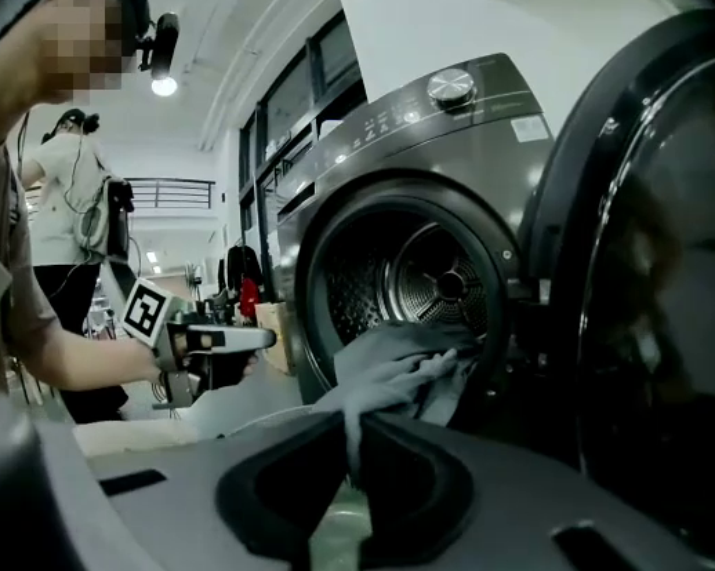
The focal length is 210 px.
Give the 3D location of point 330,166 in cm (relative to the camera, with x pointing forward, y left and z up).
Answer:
(37.6, 5.0, 23.1)

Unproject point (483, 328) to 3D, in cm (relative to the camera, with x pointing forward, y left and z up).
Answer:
(64.3, -43.6, -14.2)

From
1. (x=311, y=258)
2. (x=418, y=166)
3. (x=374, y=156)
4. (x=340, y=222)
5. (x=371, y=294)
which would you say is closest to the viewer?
(x=418, y=166)

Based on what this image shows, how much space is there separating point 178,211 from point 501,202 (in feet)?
18.325

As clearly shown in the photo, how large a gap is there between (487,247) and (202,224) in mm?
5443

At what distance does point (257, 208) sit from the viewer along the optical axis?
10.518 feet

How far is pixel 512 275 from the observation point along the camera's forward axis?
0.706ft

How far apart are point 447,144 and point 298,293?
0.423 m

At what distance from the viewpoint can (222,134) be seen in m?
3.807

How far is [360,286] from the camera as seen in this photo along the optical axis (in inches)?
31.16

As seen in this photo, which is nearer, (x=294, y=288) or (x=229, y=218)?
(x=294, y=288)

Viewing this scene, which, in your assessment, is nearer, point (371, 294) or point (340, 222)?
point (340, 222)

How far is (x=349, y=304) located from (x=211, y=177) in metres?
5.604

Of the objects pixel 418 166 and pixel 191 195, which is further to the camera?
pixel 191 195

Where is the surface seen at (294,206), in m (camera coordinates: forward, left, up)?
(0.484, 0.151, 0.195)

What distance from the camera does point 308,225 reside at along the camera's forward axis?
435 mm

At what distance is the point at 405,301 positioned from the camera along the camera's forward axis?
85.1 cm

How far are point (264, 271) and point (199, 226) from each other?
2444 millimetres

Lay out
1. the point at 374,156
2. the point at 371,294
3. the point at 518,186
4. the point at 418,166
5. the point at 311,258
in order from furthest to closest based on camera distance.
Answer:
1. the point at 371,294
2. the point at 311,258
3. the point at 374,156
4. the point at 418,166
5. the point at 518,186

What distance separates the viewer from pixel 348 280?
747 millimetres

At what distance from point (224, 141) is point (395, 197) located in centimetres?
556.5

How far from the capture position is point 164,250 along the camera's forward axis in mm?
3769

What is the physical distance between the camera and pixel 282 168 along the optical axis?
2.641m
